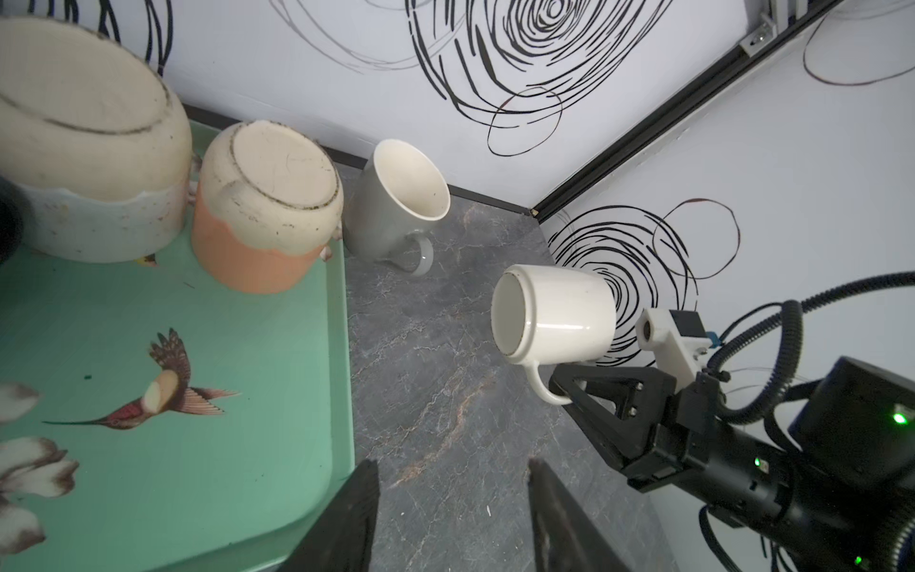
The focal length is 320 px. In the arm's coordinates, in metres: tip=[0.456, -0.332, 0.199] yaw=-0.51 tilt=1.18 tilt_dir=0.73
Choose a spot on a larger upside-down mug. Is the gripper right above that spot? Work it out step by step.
Larger upside-down mug: pixel (84, 148)
Spot straight below the gripper: (283, 500)
Gap right in the image ≈ -0.147 m
Gap up in the image ≈ 0.124 m
Image right, in the arm's axes = (cos(yaw), sin(yaw)) = (cos(-0.51), sin(-0.51)) = (0.873, -0.488)
Image up, in the arm's axes = (-sin(yaw), cos(yaw)) = (0.488, 0.873)
Move = gap right × image right + gap up × image up = -0.147 × (0.873, -0.488) + 0.124 × (0.488, 0.873) = (-0.068, 0.180) m
Target = tip + move = (0.456, -0.332) + (-0.068, 0.180) = (0.388, -0.152) m
Length of the move = √((-0.068)² + 0.180²) = 0.192 m
Lined up (within 0.02 m)? 0.192 ≥ 0.02, so no
